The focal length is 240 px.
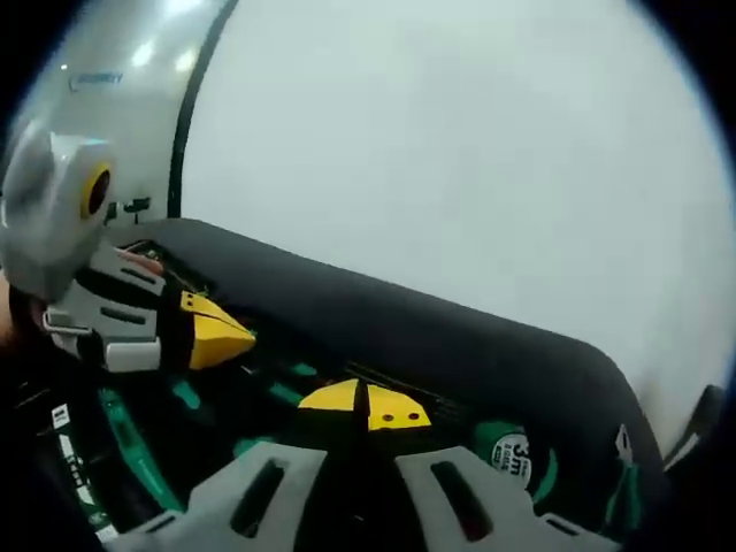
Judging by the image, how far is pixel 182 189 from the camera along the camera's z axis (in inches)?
25.95

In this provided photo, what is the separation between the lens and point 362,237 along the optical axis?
0.400 meters

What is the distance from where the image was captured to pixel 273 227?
19.11 inches

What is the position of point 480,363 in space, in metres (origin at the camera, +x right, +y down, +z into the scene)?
(0.103, 0.080, 0.191)

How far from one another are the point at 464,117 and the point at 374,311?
0.986 ft

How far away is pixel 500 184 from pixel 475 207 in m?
0.052

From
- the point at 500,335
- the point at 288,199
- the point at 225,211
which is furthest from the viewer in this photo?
the point at 225,211

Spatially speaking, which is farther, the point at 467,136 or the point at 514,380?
the point at 467,136

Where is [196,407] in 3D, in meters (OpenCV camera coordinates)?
(-0.083, 0.066, 0.085)

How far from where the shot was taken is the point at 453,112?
28.2 cm

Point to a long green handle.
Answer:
(127, 443)

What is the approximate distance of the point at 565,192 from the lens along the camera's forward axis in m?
0.240

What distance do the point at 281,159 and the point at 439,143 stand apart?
31.2cm

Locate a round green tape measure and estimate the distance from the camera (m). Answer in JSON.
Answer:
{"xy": [506, 451], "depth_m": 0.080}

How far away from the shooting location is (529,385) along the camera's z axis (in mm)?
159

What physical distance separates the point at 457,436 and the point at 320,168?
0.430 meters

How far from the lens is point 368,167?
1.195ft

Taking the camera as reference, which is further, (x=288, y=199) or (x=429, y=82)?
(x=288, y=199)

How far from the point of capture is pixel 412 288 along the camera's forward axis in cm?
38.2

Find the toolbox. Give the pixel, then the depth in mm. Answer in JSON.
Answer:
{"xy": [460, 345], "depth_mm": 220}
